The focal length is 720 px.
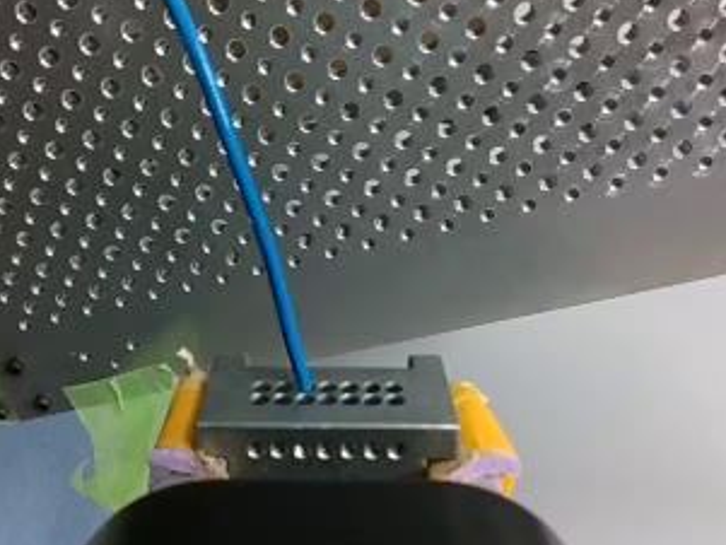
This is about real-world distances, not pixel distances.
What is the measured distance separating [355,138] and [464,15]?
2.76 inches

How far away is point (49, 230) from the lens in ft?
1.195

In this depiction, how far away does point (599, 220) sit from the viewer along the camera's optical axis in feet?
1.199

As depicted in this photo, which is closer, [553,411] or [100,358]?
[100,358]

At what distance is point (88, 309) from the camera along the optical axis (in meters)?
0.396

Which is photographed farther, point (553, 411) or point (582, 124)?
point (553, 411)

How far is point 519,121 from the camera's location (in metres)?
0.336

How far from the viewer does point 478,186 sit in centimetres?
35.4

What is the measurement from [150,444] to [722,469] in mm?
367

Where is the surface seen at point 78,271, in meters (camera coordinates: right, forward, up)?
(-0.151, 0.378, 0.001)

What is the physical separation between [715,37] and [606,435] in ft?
0.809

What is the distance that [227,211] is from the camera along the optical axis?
1.182ft

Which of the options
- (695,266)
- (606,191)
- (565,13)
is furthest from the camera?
(695,266)

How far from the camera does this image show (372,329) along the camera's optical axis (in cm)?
40.2

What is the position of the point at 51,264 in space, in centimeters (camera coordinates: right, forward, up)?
(-16.4, 37.5, 0.5)

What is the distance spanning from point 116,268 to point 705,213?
0.296 meters

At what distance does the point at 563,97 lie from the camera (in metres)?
0.330
